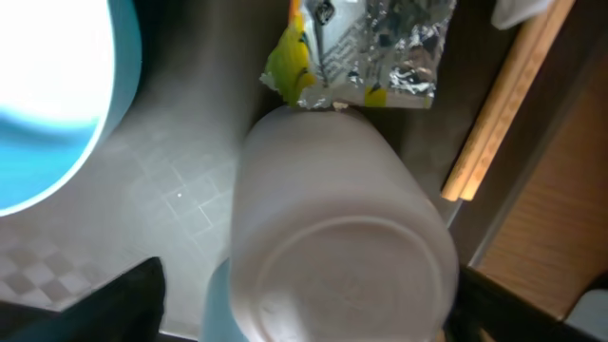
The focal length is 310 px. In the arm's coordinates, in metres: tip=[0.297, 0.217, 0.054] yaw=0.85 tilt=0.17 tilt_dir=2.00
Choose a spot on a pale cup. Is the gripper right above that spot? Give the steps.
Pale cup: at (343, 248)
Where the gripper would land: (300, 282)
Error right in the picture ≈ 0.008 m
Error up in the picture ≈ 0.024 m
Picture right, in the arm's axes = (cos(yaw), sin(yaw)) = (cos(0.85), sin(0.85)) = (0.660, 0.751)
Picture up, in the arm's axes = (-sin(yaw), cos(yaw)) = (-0.751, 0.660)
Move = error right × picture right + error up × picture up = 0.008 × (0.660, 0.751) + 0.024 × (-0.751, 0.660) = (-0.013, 0.022) m
New position = tip + move = (0.297, 0.217) + (-0.013, 0.022) = (0.284, 0.239) m
Distance to move = √((-0.013)² + 0.022²) = 0.026 m
Lined up (within 0.02 m)? 0.026 ≥ 0.02, so no
